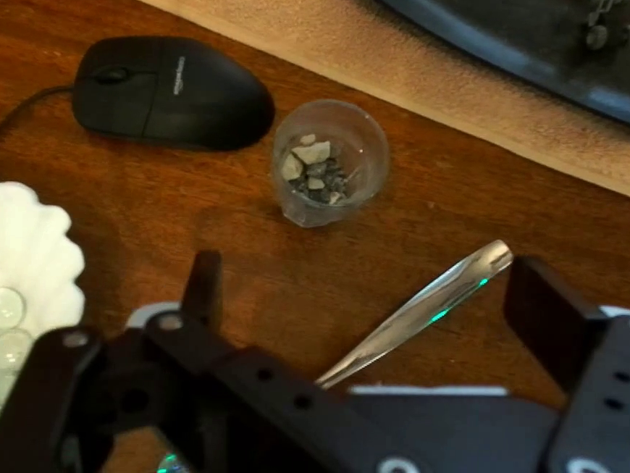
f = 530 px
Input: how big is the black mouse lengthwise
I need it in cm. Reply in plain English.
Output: Roughly 10.6 centimetres at its longest.
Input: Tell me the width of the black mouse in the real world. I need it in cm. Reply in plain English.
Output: 5.9 centimetres, roughly.
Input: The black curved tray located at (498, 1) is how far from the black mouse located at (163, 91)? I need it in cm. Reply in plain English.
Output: About 21.1 centimetres apart.
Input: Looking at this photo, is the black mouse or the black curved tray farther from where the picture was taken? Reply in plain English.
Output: the black curved tray
